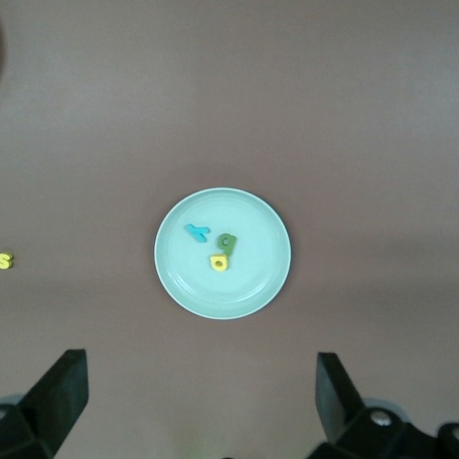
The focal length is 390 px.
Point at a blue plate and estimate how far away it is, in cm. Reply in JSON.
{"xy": [232, 293], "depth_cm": 59.6}
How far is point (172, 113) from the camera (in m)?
0.555
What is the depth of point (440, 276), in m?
0.584
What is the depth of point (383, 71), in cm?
53.5
